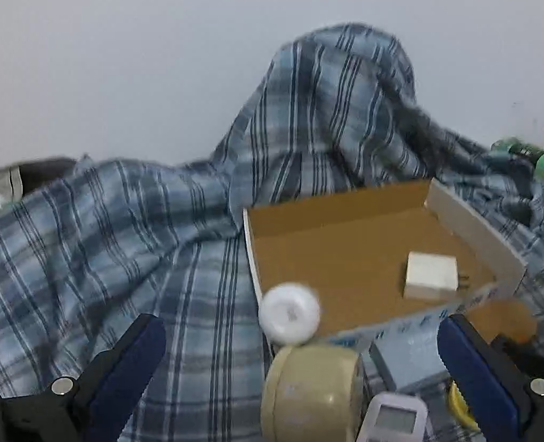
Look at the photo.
Compare the depth of pixel <135, 71> and pixel <117, 213>; which is closer to the camera?
Answer: pixel <117, 213>
What's the distance to pixel <147, 146> from the camera position?
Answer: roughly 47.2 centimeters
Is pixel <542, 287> in excess of 10 centimeters from the lens? Yes or no?
Answer: yes
